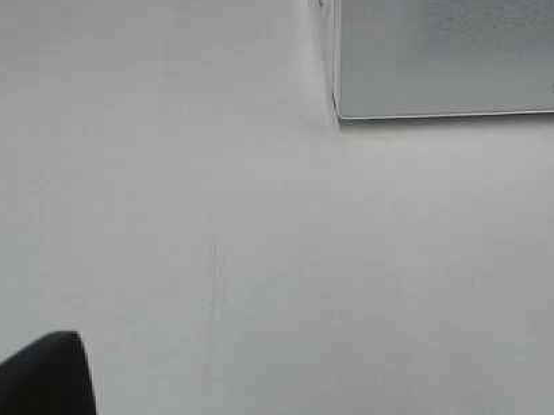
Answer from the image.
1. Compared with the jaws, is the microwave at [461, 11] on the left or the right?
Right.
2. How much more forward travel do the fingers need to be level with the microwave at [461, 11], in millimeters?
379 millimeters.
